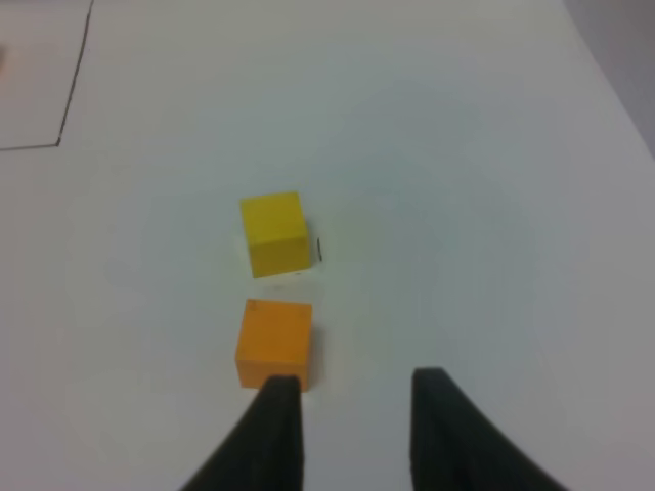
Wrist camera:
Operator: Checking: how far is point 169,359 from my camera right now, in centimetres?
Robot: 39.2 cm.
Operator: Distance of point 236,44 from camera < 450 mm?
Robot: No.
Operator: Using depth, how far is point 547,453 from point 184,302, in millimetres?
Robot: 243 mm.
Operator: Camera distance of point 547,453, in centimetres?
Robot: 36.0 cm.
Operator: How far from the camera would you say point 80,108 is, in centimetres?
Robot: 54.0 cm.
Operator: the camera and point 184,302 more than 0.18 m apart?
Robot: Yes.
